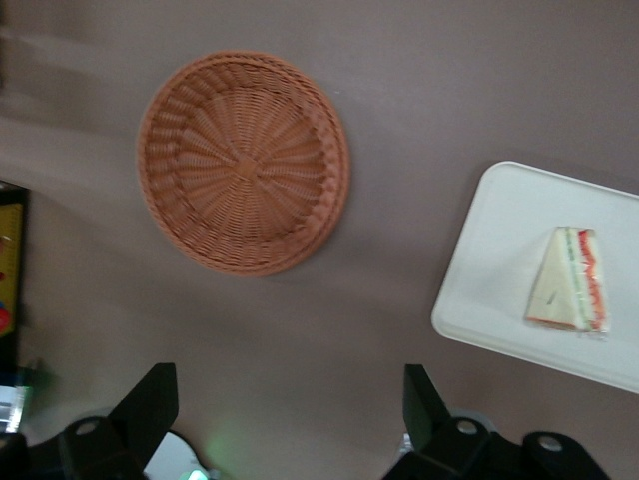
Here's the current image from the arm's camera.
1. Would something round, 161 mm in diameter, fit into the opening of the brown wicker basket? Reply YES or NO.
YES
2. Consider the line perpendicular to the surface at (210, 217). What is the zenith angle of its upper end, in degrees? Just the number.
3
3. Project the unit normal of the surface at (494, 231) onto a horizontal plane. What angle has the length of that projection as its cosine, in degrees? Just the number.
90
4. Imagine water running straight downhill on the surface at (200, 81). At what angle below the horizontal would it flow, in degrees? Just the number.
60
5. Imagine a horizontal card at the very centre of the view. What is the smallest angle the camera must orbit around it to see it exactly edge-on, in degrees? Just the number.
75
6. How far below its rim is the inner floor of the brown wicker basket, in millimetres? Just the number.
46
